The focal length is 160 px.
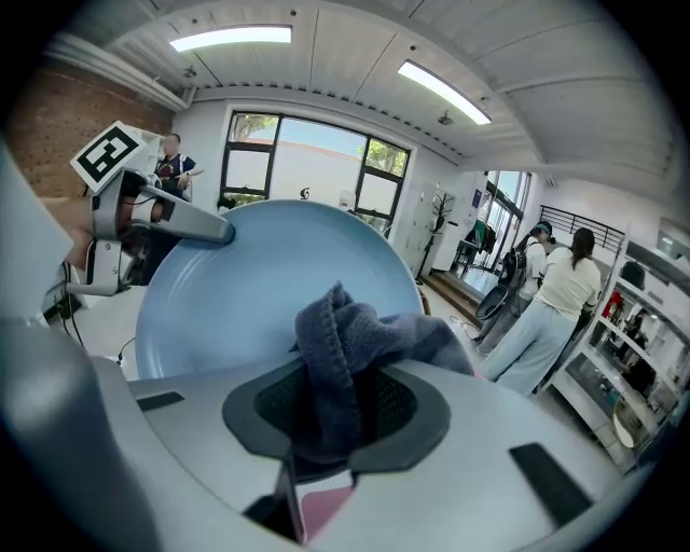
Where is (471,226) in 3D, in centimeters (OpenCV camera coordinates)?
(337.0, -116.8, 351.6)

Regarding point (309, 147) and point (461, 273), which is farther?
point (461, 273)

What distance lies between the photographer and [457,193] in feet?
10.185

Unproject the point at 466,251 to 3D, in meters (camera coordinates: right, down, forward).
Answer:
(3.291, -0.532, 3.704)

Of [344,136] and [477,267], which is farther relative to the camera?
[477,267]

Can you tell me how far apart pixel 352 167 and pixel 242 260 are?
3410 mm

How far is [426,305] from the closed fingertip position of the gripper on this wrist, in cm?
31.6

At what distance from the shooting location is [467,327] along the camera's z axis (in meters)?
1.867

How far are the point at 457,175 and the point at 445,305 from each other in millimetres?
2968

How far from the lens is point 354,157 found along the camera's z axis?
2811 mm

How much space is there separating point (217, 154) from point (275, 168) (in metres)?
1.122

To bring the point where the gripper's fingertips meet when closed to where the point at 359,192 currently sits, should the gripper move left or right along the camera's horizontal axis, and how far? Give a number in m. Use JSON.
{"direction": "right", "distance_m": 0.360}

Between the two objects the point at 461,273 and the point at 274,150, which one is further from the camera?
the point at 461,273

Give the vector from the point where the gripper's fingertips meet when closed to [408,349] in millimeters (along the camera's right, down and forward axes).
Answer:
(40, -14, -32)

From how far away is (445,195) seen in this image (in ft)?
8.099

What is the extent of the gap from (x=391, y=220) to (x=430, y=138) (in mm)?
1926

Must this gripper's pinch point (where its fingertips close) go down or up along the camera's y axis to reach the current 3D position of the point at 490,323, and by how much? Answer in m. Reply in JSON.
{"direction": "down", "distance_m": 0.539}

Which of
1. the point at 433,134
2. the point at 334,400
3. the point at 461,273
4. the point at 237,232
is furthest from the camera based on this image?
the point at 461,273

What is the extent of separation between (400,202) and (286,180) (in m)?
2.313

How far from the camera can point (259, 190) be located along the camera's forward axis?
8.997ft

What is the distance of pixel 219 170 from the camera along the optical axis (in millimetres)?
2239

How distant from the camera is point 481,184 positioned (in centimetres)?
312.0

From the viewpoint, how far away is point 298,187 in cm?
285.9

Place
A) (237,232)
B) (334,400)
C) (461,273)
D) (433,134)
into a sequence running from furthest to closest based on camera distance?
1. (461,273)
2. (433,134)
3. (237,232)
4. (334,400)

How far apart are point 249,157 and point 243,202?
0.861m

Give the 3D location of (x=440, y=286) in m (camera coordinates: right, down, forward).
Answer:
(1.852, 0.272, 2.798)

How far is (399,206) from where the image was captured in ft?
10.423
